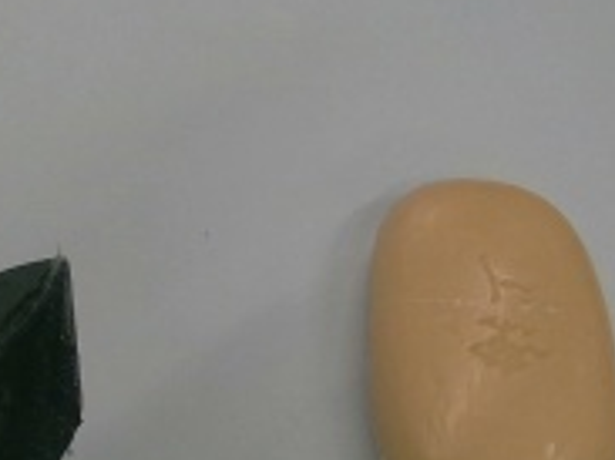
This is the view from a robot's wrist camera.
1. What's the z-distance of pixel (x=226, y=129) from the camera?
22.2 centimeters
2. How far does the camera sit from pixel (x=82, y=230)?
19.7 centimeters
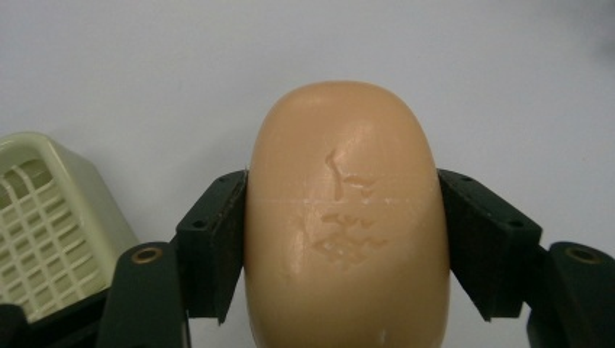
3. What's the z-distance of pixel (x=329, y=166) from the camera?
7.5 centimeters
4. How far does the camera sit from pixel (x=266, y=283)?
7.0 centimeters
